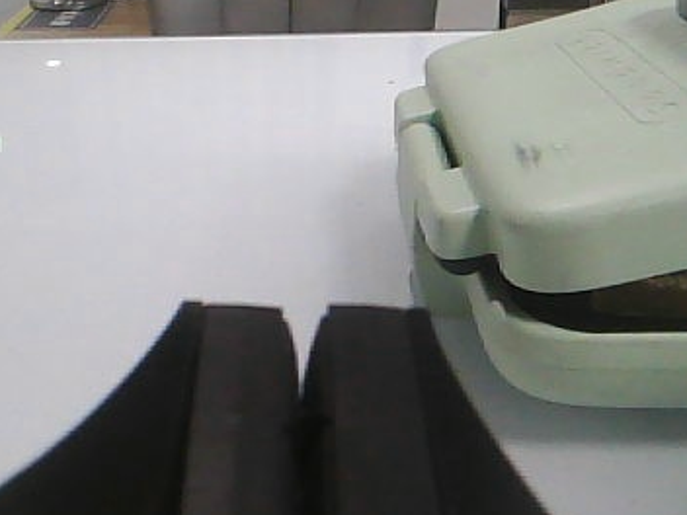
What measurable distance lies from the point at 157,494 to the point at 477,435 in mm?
31

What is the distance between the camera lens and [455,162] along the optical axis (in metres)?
0.451

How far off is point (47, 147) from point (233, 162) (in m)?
0.136

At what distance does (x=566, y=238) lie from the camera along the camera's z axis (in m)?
0.346

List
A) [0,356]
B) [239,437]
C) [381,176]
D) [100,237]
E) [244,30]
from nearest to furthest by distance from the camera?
[239,437]
[0,356]
[100,237]
[381,176]
[244,30]

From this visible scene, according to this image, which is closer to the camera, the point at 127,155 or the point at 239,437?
the point at 239,437

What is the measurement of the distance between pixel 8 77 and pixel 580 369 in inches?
23.63

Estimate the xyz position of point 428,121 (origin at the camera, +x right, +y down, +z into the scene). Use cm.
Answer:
(4.4, -7.0, 49.3)

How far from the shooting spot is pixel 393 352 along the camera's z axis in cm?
10.5

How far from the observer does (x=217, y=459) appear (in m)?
0.086

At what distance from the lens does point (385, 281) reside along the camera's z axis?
50.9cm

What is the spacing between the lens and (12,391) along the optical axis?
0.428 metres

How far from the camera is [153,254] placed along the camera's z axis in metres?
0.534

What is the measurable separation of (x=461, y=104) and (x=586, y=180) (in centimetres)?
11.9

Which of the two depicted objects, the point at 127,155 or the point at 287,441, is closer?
the point at 287,441

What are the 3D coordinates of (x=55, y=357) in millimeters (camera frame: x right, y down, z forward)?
(-134, 46, 448)

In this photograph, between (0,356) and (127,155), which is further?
(127,155)

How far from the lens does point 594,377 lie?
369mm

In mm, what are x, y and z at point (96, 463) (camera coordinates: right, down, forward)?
(-20, 17, 81)

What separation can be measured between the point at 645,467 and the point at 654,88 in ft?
0.514

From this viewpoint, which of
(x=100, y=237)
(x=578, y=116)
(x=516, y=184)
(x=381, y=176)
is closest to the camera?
(x=516, y=184)

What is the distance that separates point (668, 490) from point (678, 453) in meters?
0.023

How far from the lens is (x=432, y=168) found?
0.439 m
